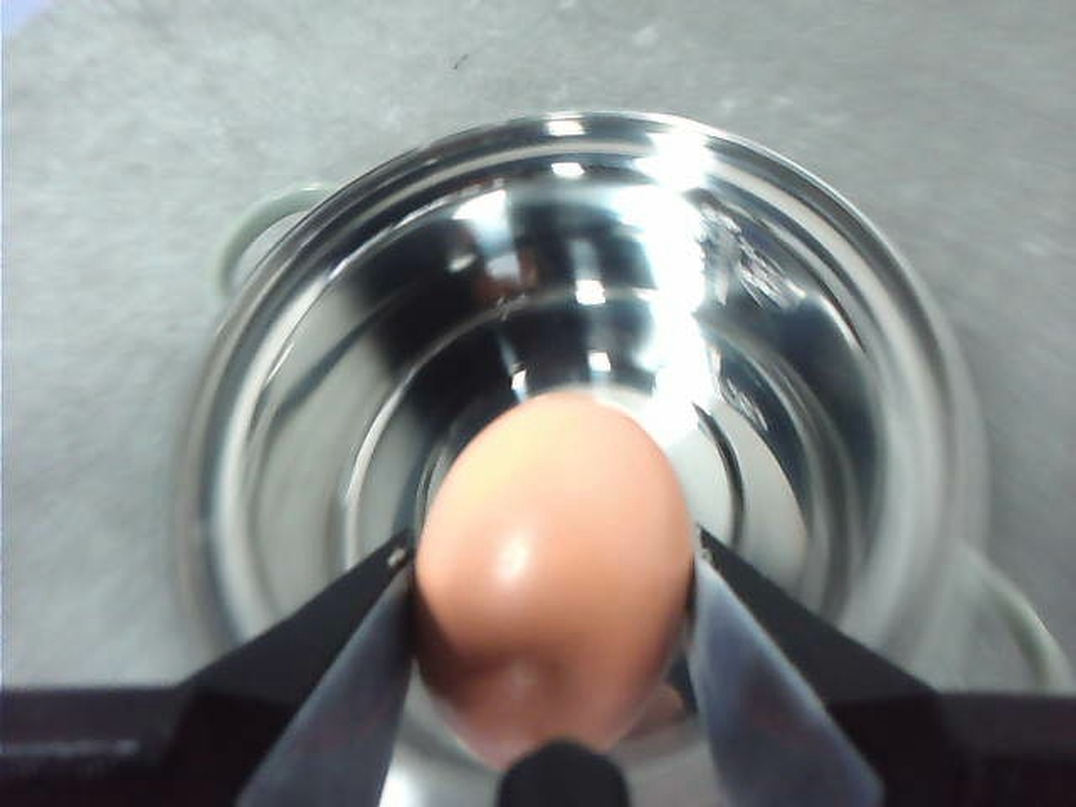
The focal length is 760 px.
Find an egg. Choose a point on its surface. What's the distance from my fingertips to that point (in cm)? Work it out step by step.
Where the fingertips would meet: pixel (550, 547), depth ~ 13.4 cm
Egg: pixel (555, 555), depth ~ 9.9 cm
Forward = object depth - fingertip depth = 9.9 - 13.4 = -3.5 cm
Right of the fingertips ~ 0.1 cm
Down from the fingertips ~ -0.6 cm
Total distance = sqrt(forward**2 + right**2 + down**2) = sqrt((-3.5)**2 + 0.1**2 + (-0.6)**2) = 3.6 cm
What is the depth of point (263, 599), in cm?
23.2
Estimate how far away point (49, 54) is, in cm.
56.0
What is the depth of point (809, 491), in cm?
27.5
